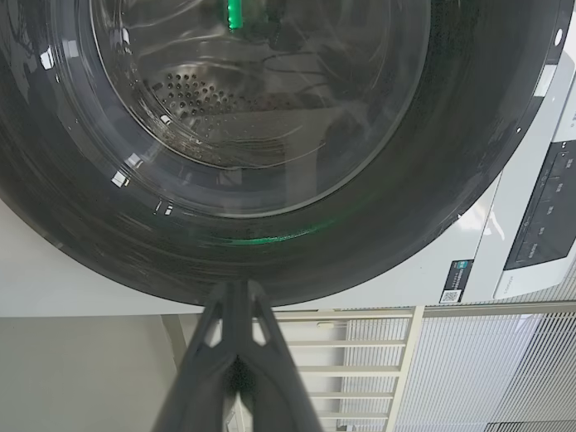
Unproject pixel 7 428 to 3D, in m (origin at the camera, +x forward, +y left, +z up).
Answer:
(0.632, 0.489, -0.373)

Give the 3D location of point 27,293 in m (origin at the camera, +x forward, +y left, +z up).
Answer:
(0.443, 0.309, -0.093)

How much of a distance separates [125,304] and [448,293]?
0.36 meters

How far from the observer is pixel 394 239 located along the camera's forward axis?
0.40 metres

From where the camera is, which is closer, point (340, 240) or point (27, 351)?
point (340, 240)

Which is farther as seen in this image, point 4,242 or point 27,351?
point 27,351

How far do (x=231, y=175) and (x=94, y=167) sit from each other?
0.450 ft

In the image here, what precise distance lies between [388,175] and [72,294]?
0.37 metres

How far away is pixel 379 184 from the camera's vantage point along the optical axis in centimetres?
39.4

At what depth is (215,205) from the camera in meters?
0.42

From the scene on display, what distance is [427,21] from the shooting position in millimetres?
340

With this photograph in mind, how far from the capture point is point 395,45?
1.198 ft

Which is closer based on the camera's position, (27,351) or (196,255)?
(196,255)

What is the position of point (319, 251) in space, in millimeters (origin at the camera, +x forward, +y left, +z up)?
(408, -30, -36)

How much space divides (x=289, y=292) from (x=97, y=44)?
0.30 metres

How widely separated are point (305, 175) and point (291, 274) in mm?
100

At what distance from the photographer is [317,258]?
40.8 centimetres

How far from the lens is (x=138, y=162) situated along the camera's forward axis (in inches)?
15.78

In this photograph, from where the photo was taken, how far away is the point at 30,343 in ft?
2.32

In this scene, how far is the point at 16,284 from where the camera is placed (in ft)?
1.44

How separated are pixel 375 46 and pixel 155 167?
0.781ft
